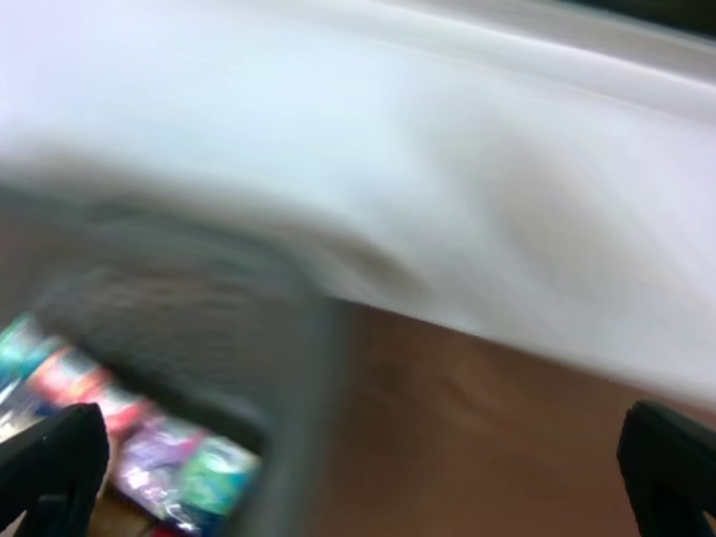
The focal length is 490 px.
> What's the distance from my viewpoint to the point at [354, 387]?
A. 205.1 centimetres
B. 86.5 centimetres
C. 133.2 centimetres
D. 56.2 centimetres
D
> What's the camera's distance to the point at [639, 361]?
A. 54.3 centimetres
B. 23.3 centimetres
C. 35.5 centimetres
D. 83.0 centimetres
A
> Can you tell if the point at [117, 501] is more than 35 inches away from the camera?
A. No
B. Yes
A
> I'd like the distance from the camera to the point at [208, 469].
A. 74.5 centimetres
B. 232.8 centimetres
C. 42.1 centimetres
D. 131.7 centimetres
C
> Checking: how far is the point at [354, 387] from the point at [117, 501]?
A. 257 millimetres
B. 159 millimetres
A
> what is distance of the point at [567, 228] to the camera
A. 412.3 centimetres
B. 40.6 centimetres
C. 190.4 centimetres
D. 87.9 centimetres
B
